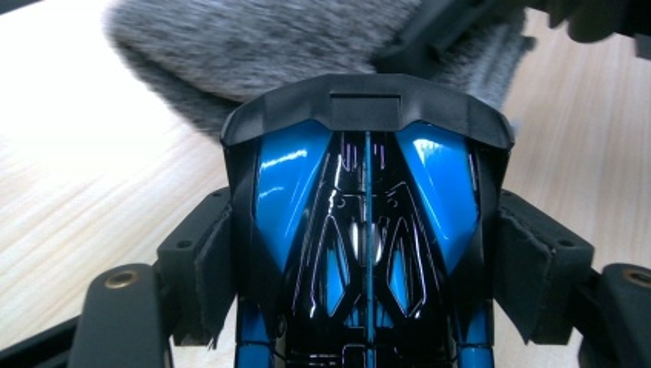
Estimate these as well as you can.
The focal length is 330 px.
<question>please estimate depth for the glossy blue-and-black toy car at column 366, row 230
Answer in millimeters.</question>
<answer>74 mm.</answer>
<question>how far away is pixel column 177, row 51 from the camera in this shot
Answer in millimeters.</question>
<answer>107 mm.</answer>
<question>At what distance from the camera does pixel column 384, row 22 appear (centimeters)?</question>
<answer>10.7 cm.</answer>
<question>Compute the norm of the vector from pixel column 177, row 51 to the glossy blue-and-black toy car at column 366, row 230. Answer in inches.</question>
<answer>3.3 in.</answer>
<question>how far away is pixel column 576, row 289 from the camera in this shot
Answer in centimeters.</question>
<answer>5.8 cm.</answer>
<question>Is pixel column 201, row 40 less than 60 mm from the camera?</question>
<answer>No.</answer>
